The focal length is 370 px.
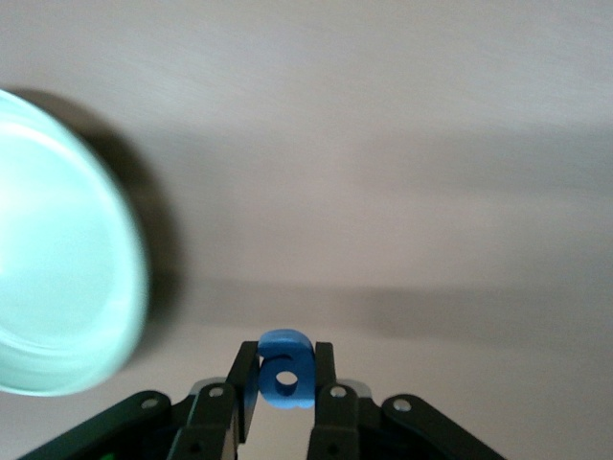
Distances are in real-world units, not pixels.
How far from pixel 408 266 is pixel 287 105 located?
11.1cm

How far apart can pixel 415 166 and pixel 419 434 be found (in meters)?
0.14

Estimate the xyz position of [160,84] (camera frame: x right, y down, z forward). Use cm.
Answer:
(-8.3, -8.3, 20.4)

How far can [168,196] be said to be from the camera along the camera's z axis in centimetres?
22.2

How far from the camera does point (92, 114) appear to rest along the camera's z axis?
0.21 metres

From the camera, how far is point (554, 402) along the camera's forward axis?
0.22m

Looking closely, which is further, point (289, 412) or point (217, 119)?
point (289, 412)

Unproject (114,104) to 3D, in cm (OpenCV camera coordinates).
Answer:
(-11.2, -7.4, 21.1)

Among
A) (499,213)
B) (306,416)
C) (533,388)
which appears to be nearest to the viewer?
(499,213)

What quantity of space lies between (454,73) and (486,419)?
0.675ft

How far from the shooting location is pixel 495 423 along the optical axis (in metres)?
0.23

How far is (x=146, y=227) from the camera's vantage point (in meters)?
0.23

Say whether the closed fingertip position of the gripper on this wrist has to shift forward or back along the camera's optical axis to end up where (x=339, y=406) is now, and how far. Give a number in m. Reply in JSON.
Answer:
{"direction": "back", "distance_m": 0.054}

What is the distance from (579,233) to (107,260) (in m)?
0.27

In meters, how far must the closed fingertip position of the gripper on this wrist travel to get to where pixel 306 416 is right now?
0.11

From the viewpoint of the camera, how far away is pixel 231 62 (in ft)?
0.64

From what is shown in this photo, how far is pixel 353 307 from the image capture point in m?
0.22

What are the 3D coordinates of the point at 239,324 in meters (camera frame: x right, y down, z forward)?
(-0.045, 0.058, 0.239)

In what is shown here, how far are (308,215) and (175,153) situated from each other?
0.278 feet

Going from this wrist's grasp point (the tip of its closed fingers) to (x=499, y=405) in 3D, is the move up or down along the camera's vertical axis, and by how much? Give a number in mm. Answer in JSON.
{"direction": "down", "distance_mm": 44}

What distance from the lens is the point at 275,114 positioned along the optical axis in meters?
0.20

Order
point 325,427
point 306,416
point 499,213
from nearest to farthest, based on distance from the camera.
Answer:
point 325,427 < point 499,213 < point 306,416

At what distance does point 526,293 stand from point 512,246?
2.9 cm

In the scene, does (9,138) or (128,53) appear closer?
(128,53)

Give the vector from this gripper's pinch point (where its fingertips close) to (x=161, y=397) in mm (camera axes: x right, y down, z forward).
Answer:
(-35, -12, -52)

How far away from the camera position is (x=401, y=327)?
0.731 feet
